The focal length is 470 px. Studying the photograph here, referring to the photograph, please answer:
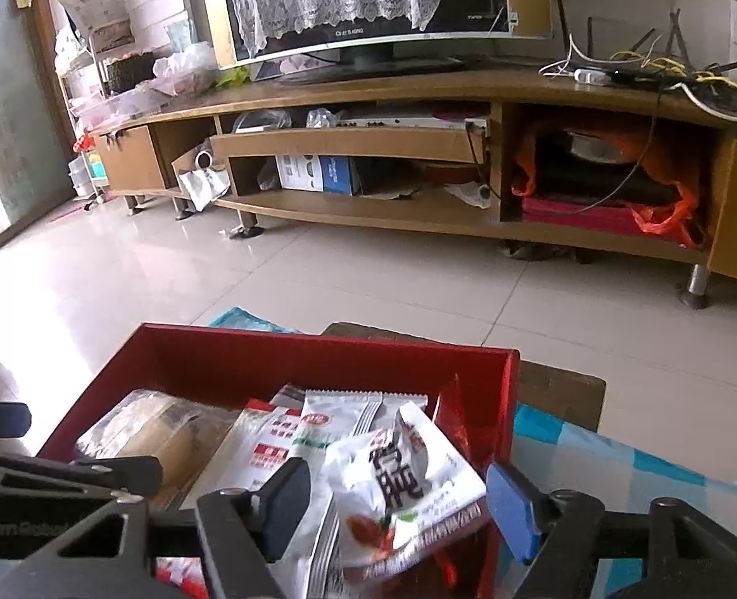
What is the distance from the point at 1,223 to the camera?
6.765 feet

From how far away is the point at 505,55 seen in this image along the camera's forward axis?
1.033 meters

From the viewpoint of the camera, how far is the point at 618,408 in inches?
24.19

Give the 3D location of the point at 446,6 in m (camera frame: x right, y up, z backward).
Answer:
(0.149, 0.621, -0.844)

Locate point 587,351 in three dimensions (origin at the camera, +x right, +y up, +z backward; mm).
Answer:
(364, -80, -723)

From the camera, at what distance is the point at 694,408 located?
1.907ft

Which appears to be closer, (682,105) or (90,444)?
(90,444)

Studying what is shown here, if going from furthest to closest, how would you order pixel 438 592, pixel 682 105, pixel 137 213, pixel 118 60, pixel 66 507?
1. pixel 137 213
2. pixel 118 60
3. pixel 682 105
4. pixel 438 592
5. pixel 66 507

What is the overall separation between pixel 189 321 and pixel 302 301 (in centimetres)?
26.0

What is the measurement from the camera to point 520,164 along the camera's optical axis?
0.786 metres

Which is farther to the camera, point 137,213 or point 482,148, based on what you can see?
point 137,213

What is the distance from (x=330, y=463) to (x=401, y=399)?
0.207ft

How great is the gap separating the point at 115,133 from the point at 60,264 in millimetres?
528

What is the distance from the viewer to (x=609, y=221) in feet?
2.449

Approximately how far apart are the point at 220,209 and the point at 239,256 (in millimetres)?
413

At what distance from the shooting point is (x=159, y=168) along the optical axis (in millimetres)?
1391

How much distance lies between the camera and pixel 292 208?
3.554ft

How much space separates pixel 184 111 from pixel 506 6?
84.5cm

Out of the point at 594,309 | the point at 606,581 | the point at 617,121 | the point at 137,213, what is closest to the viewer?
the point at 606,581

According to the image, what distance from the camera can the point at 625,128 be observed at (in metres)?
0.703

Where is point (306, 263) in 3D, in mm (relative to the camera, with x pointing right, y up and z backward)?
(-146, 87, -1105)

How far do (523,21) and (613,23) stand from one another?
253mm

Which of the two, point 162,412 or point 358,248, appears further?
point 358,248
